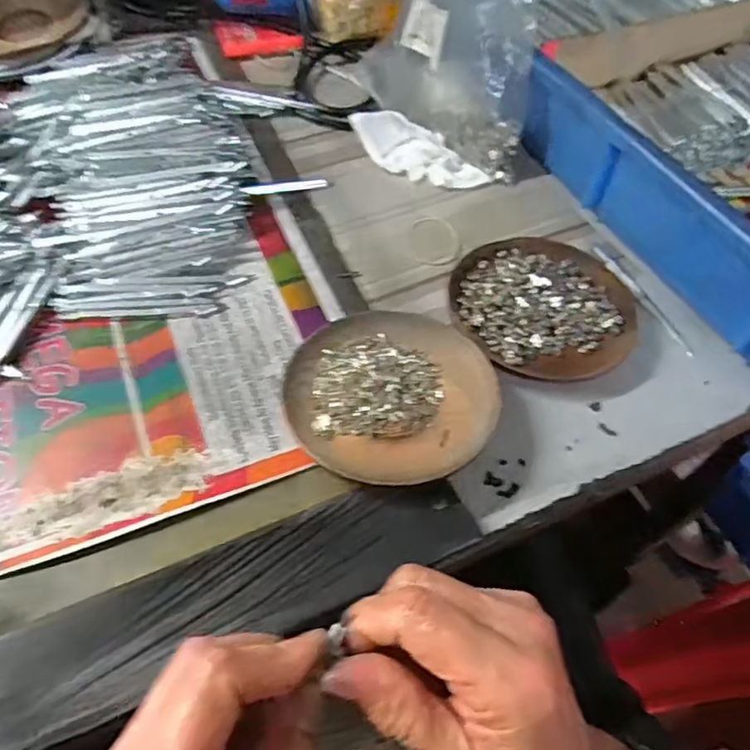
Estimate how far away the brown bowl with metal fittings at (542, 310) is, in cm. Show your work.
Edges: (449, 309), (636, 309)
Physical span ≈ 11.9 cm
Span in pixels = 636 − 449 = 187 px
Focal length ≈ 600 px
Depth = focal length × physical span / span in pixels = 600 × 11.9 / 187 = 38.2 cm
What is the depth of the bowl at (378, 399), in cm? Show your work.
Edges: (282, 399), (501, 399)
Physical span ≈ 12.2 cm
Span in pixels = 501 − 282 = 219 px
Depth = focal length × physical span / span in pixels = 600 × 12.2 / 219 = 33.4 cm
